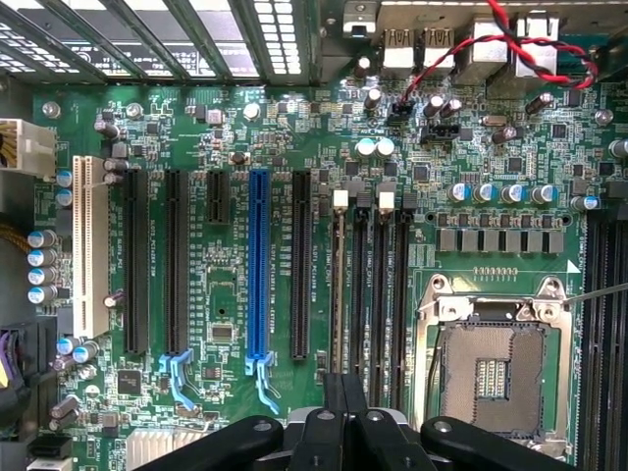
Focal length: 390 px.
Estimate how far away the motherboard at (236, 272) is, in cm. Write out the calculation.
Real size ≈ 27.2 cm
Edges: (33, 276), (584, 267)
Apparent size = √((584 - 33)² + (276 - 267)²) = 551 px
Depth = focal length · real size / apparent size = 390 · 27.2 / 551 = 19.3 cm
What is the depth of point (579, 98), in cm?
18.7
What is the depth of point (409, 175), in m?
0.19
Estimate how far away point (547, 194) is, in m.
0.18
